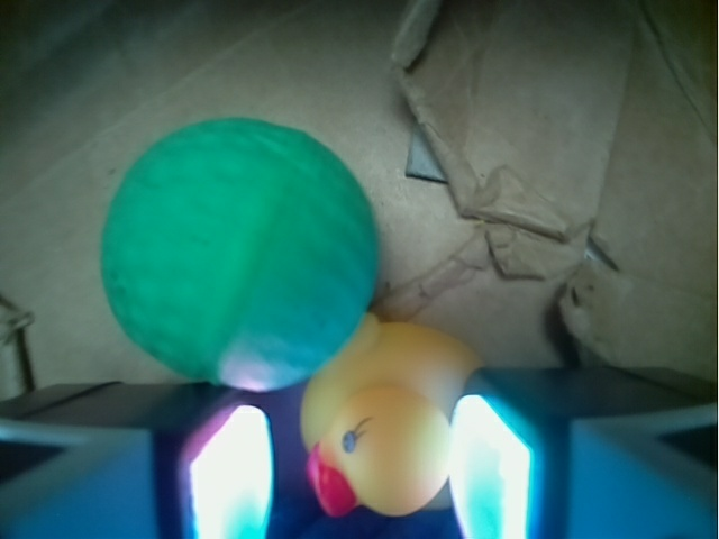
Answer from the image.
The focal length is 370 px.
What's the range from the camera to the point at (121, 69) in centimetres?
Answer:
7.9 centimeters
The point at (581, 40) — depth in centimetres?
Answer:
7.1 centimeters
the depth at the point at (387, 171) in centimetres?
Answer:
7.5 centimeters
Please report the distance between the lens and the point at (697, 359). (in centimetres)
Answer:
6.5 centimeters
What's the distance between the point at (20, 130) and the point at (376, 26) in centimetres?
Answer:
8.5 centimeters
From this vantage point, how far off is the point at (466, 336) in centimetres?
Answer:
7.2 centimeters
What is the depth value of the point at (376, 26) in centimetres?
Answer:
7.6 centimeters
